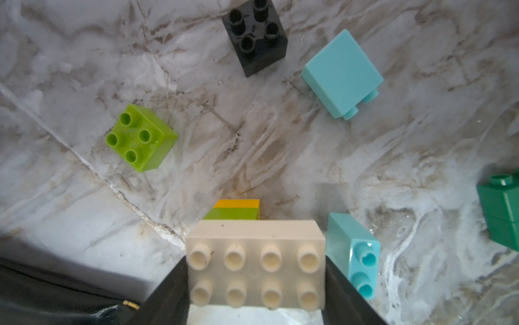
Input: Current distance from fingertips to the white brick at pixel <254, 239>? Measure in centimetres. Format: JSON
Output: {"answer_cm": 2.2}
